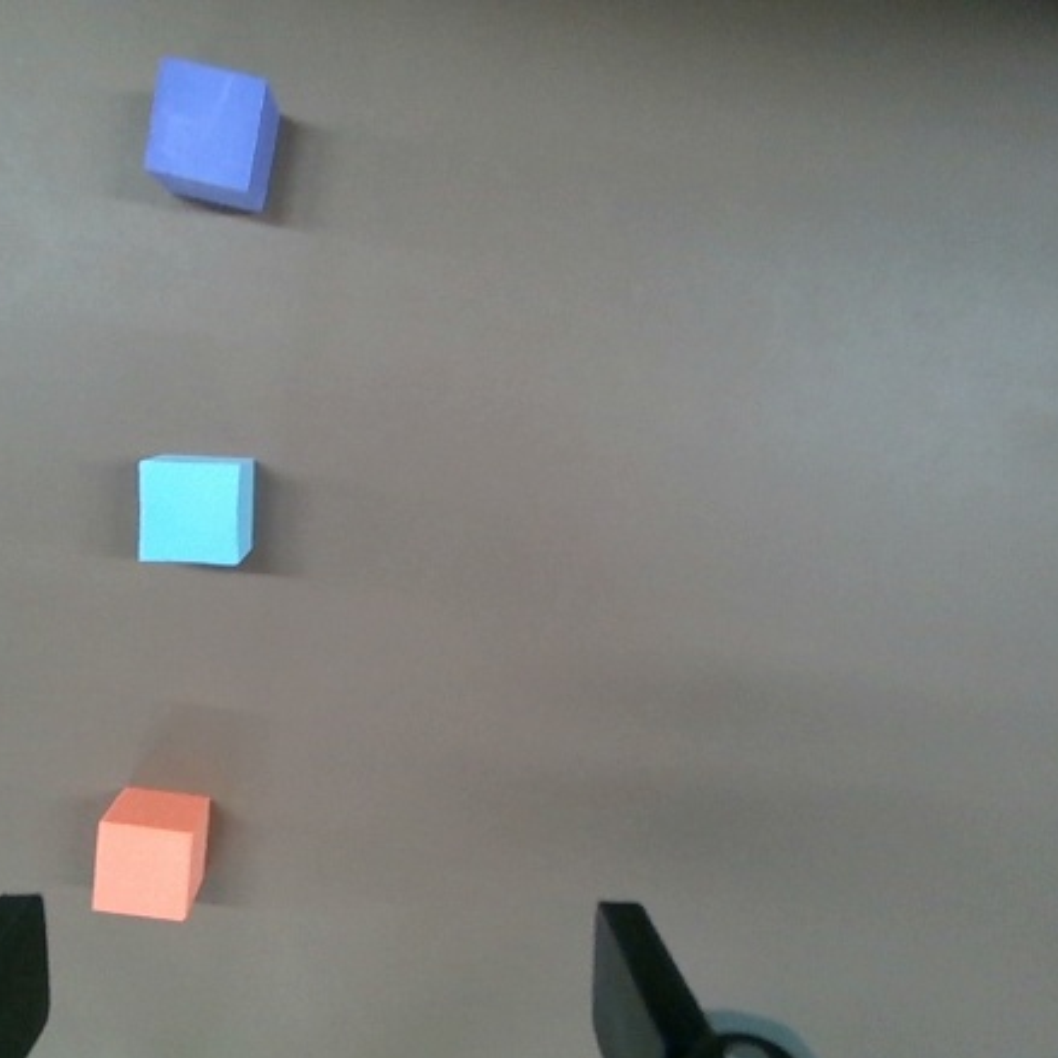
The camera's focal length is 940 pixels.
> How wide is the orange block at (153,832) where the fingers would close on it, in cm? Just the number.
6.8
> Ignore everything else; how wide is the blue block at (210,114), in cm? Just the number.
6.8
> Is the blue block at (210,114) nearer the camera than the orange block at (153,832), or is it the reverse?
blue block
